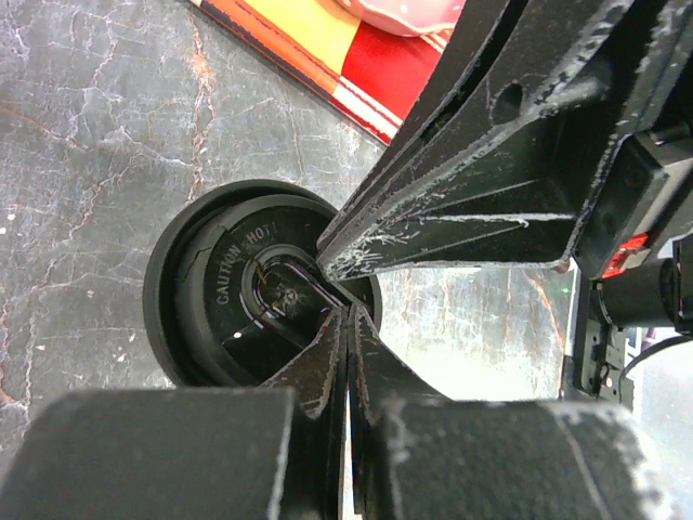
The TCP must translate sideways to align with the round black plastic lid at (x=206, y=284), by 45 millimeters left.
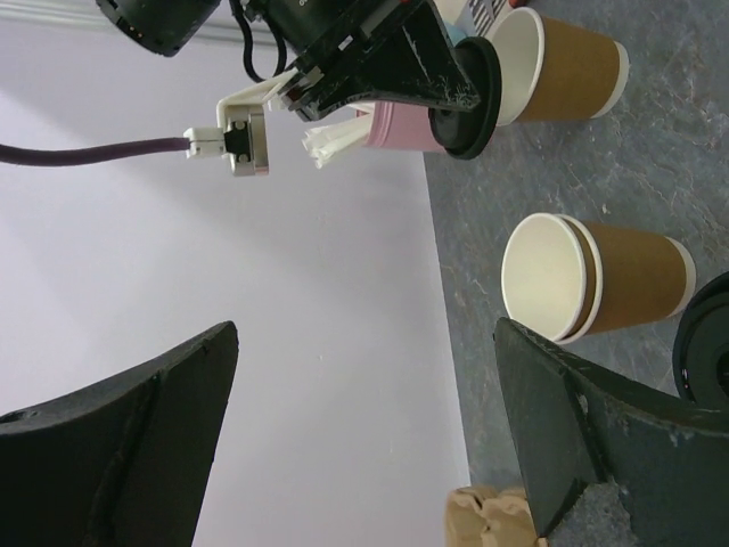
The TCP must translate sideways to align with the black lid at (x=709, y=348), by 142 millimeters right.
